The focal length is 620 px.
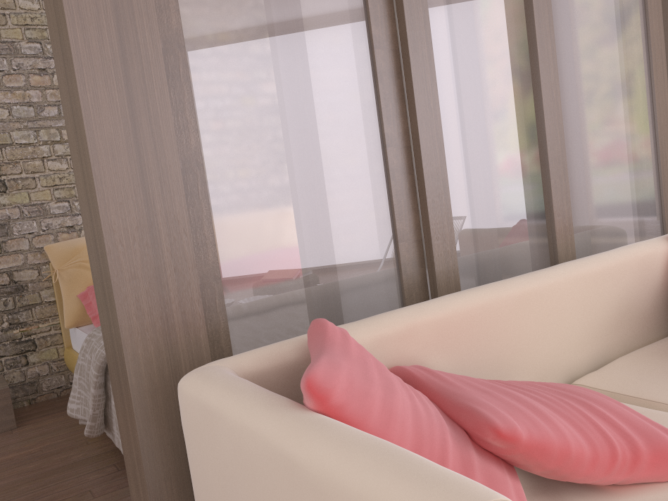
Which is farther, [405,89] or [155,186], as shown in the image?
[405,89]

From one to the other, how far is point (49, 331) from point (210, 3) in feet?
9.79

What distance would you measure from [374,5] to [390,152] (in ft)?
1.46

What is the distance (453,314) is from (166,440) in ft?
2.55

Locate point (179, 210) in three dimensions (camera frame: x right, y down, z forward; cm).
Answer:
(-36, -10, 147)

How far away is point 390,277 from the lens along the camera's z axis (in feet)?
6.44

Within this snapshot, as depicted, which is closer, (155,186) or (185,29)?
(155,186)

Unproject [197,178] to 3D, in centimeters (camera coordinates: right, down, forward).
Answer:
(-35, -19, 160)

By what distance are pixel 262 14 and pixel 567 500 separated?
4.57 ft

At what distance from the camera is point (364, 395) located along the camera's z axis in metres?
1.03

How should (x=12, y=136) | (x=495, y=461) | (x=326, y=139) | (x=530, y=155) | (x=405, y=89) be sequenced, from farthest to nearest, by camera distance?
1. (x=12, y=136)
2. (x=530, y=155)
3. (x=405, y=89)
4. (x=326, y=139)
5. (x=495, y=461)

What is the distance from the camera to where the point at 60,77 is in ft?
4.84

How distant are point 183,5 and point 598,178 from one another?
1634 mm

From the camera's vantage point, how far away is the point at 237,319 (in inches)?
66.2

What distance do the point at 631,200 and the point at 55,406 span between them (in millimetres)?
3354

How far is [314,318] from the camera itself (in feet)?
5.95

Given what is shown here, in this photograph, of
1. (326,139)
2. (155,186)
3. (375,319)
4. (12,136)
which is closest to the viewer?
(155,186)

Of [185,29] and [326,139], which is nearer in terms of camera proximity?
[185,29]

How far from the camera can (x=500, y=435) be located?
1086mm

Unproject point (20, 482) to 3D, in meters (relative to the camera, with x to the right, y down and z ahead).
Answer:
(-1.37, 1.01, 2.71)

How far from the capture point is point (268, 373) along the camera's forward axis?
134 centimetres

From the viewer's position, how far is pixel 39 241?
391 cm

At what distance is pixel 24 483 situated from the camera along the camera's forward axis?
106 inches
